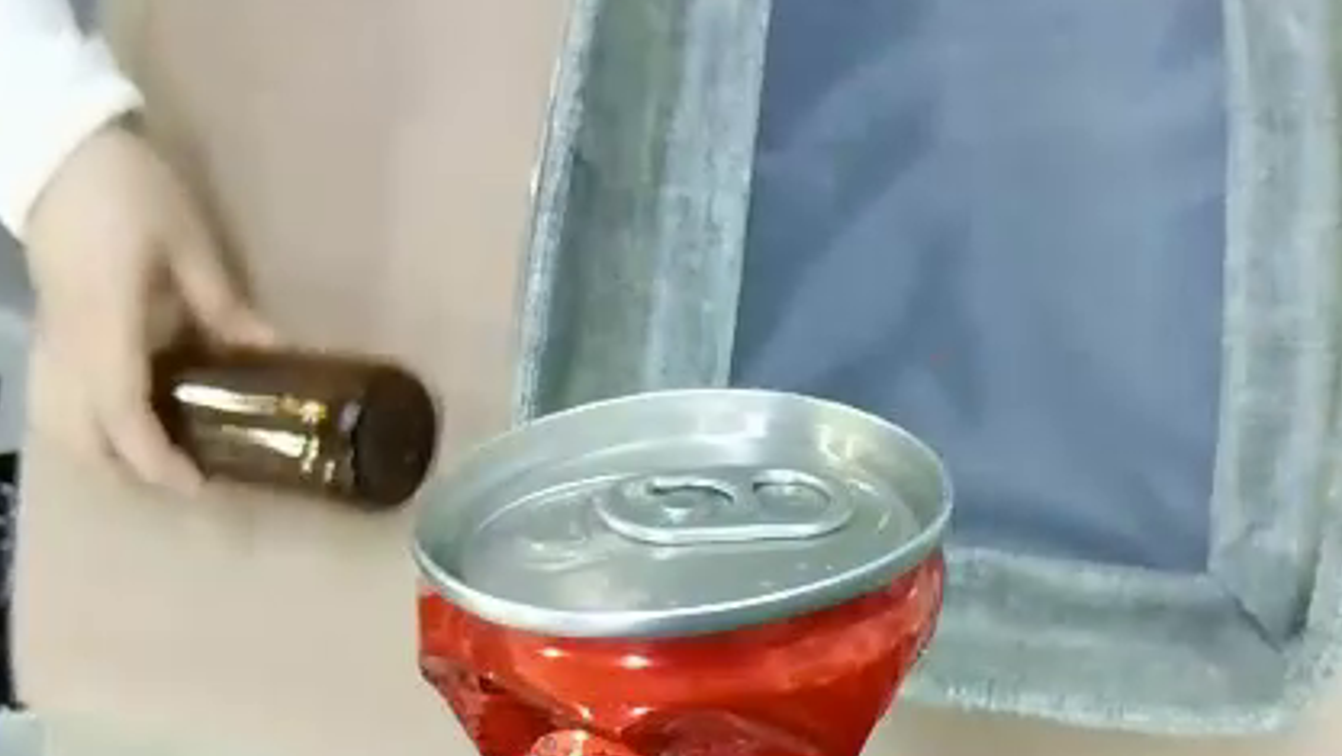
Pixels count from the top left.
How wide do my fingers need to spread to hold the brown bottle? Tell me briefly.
Around 50 mm across.

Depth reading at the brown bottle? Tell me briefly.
About 389 mm.

